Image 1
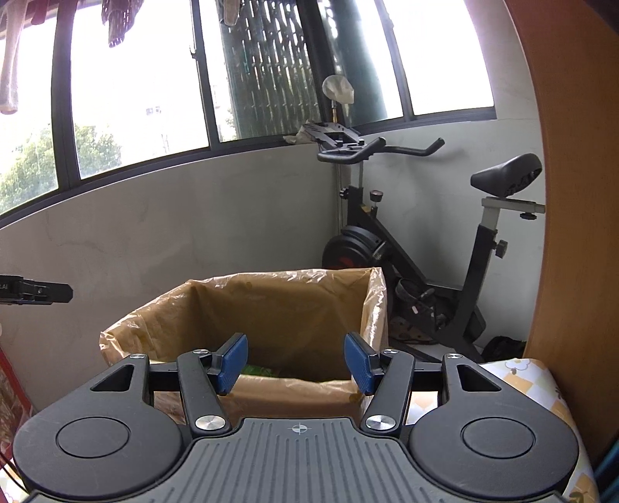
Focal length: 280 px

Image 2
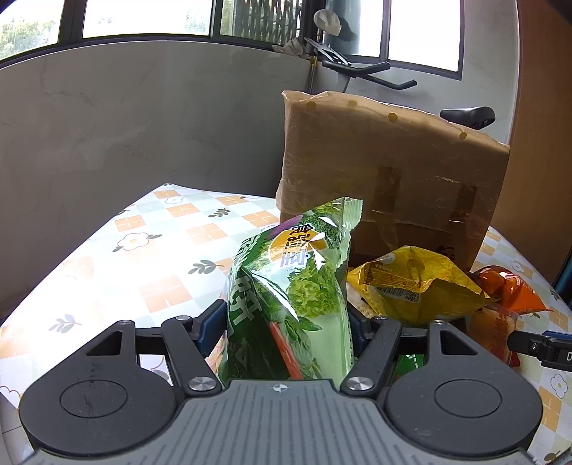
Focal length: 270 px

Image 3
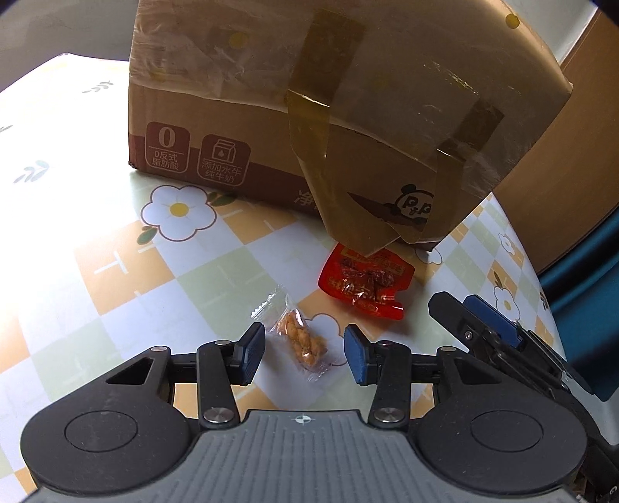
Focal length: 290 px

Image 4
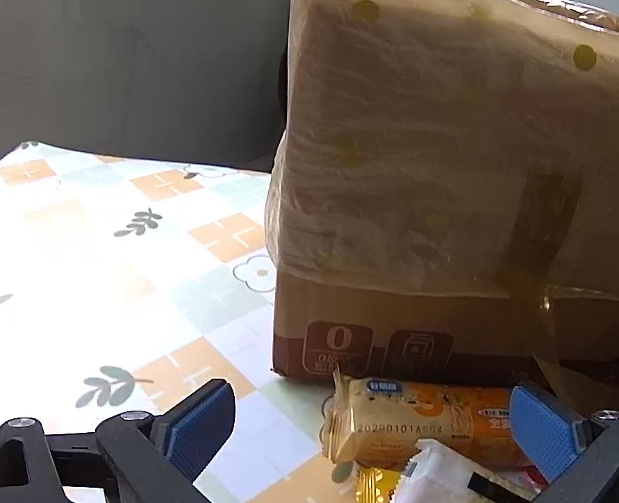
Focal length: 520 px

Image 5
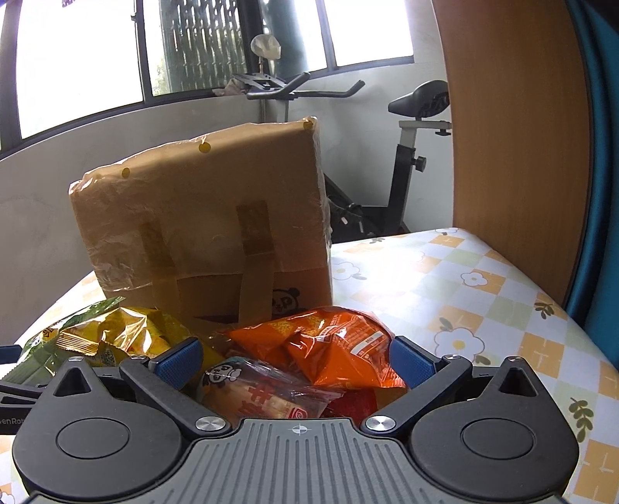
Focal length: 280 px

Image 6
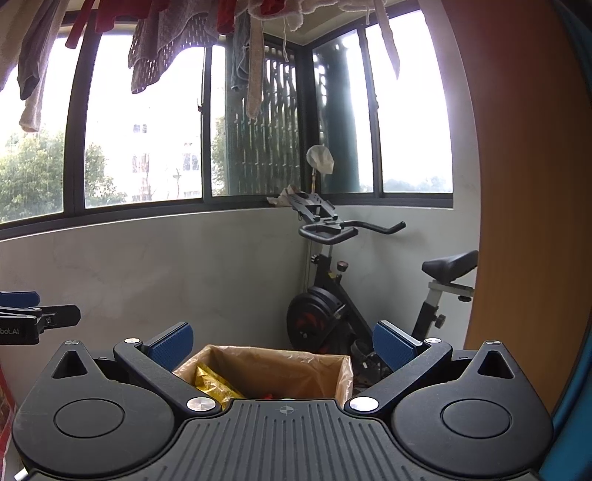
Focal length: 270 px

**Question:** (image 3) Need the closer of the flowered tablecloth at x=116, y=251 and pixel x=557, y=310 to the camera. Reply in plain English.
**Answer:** Between the flowered tablecloth at x=116, y=251 and pixel x=557, y=310, the one more in the foreground is the flowered tablecloth at x=116, y=251.

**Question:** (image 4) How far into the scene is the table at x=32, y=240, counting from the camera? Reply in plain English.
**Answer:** The distance from the camera to the table at x=32, y=240 is 407 mm.

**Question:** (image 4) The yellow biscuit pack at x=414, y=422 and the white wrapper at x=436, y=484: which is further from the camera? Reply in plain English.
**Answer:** Seen from the camera, of the yellow biscuit pack at x=414, y=422 and the white wrapper at x=436, y=484 the further one is the yellow biscuit pack.

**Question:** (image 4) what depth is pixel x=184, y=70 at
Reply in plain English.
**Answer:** The image puts pixel x=184, y=70 at a depth of 1236 mm.

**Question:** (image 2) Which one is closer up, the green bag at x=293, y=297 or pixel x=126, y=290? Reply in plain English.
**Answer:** When the green bag at x=293, y=297 and pixel x=126, y=290 are compared by distance to the camera, the closer is the green bag at x=293, y=297.

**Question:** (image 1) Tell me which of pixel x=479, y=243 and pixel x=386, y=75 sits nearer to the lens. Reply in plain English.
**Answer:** Of pixel x=479, y=243 and pixel x=386, y=75, the camera is closer to pixel x=479, y=243.

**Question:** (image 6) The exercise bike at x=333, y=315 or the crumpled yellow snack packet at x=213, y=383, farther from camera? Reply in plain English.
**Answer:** Depth comparison of the exercise bike at x=333, y=315 and the crumpled yellow snack packet at x=213, y=383: the farther is the exercise bike.

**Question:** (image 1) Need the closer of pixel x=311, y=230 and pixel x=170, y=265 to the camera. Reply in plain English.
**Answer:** Comparing pixel x=311, y=230 with pixel x=170, y=265, the nearer to the camera is pixel x=170, y=265.

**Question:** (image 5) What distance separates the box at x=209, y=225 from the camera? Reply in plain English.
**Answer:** Measured from the camera, the box at x=209, y=225 is 263 mm away.

